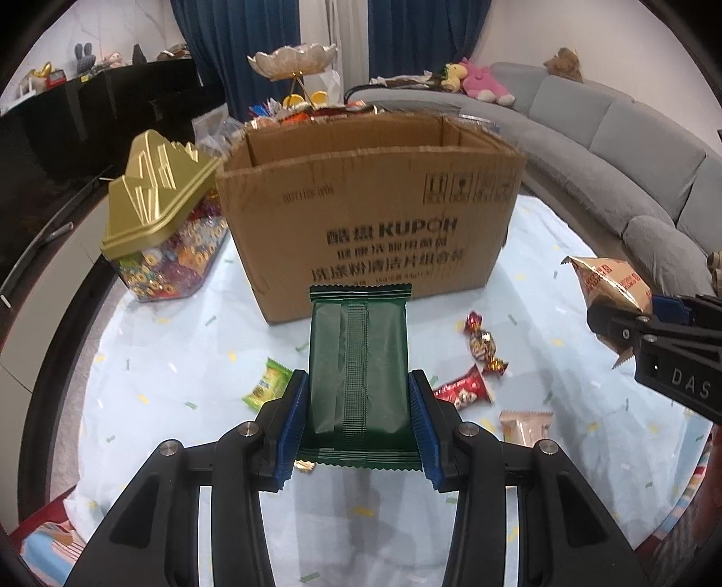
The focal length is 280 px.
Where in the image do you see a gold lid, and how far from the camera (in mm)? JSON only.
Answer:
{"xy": [157, 217], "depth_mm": 220}

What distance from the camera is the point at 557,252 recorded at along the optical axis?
31.9cm

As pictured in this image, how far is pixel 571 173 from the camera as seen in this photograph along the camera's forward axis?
0.706m

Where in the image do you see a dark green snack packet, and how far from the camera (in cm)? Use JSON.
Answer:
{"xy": [358, 366], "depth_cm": 11.9}

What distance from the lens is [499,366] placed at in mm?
208

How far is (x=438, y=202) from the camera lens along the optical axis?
0.615 feet

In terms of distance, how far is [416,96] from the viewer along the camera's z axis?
1450 mm

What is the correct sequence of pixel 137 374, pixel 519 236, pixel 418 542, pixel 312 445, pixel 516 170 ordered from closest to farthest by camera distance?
pixel 312 445, pixel 418 542, pixel 516 170, pixel 137 374, pixel 519 236

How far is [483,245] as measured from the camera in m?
0.229

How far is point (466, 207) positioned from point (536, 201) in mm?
360

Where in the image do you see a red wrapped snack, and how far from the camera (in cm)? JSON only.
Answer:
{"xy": [462, 389], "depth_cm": 18.8}

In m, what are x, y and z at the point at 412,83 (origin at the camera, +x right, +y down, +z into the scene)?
(0.398, -1.637, 1.518)

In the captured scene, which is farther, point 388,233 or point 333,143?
point 333,143

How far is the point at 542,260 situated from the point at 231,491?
39.2 cm

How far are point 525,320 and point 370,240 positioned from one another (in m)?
0.180

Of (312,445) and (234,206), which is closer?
(312,445)

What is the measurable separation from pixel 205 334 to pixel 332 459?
0.696 ft

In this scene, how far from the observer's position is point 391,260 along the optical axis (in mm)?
223

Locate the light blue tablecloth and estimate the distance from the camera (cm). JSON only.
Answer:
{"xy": [157, 360], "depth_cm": 23.0}

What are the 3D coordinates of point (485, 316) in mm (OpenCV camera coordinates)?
(127, 10, 255)

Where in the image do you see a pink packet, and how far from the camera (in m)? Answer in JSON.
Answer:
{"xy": [523, 427], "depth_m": 0.159}

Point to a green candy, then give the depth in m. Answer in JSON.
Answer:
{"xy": [266, 388], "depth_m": 0.202}

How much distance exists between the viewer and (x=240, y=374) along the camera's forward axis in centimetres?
22.3
